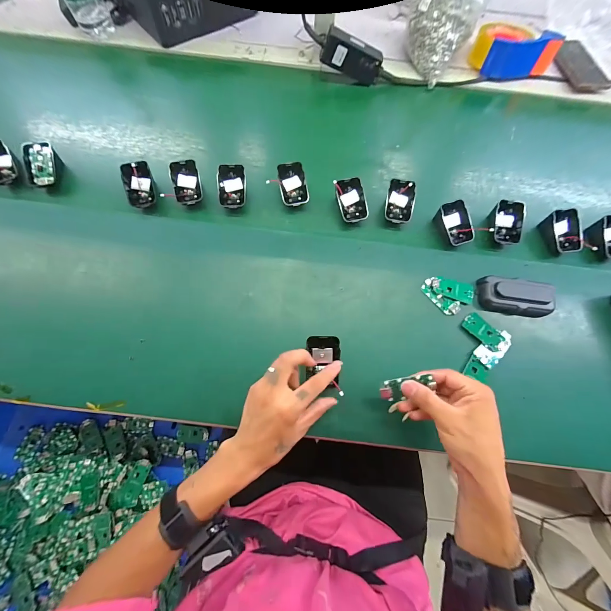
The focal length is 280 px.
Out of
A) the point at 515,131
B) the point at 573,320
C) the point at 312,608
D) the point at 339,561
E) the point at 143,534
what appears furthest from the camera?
the point at 515,131

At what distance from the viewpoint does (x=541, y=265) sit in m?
0.449

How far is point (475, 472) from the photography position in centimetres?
28.2

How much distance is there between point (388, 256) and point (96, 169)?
52.7 cm

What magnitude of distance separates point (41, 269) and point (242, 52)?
1.875ft

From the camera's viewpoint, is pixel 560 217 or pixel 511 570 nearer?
pixel 511 570

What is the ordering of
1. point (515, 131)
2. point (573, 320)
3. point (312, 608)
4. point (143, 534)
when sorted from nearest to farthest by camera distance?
1. point (312, 608)
2. point (143, 534)
3. point (573, 320)
4. point (515, 131)

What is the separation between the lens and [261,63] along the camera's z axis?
600 millimetres

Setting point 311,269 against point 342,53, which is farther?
point 342,53

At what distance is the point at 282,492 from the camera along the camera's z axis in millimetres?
483

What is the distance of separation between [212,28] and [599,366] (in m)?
0.976

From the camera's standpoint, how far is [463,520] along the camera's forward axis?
0.299 m

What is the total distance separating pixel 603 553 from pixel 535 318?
0.578 meters

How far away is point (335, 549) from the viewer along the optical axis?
0.399 m

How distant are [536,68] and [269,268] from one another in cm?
71.0

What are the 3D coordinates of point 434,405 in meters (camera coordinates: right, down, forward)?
(0.143, 0.110, 0.313)

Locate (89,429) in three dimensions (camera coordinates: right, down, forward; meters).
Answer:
(-0.428, 0.246, 0.562)

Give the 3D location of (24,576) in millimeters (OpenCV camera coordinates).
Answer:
(-481, 464, 485)

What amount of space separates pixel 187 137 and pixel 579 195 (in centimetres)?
72.9

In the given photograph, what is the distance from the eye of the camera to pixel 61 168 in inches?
19.29

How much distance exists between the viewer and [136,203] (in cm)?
46.0

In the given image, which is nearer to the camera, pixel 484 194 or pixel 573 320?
pixel 573 320

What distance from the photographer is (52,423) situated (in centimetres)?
57.6
